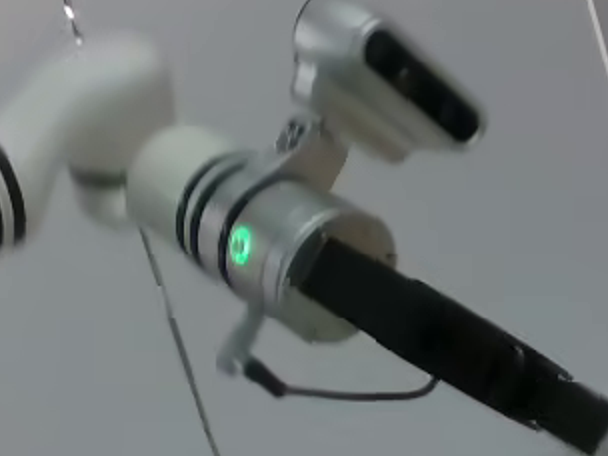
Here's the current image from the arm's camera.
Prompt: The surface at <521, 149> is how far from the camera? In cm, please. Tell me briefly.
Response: Maybe 98.0 centimeters.

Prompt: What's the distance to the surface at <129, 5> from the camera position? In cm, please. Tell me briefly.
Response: Around 91.5 centimeters.

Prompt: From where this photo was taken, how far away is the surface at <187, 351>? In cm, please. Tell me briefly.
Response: The depth is 92.8 centimeters.

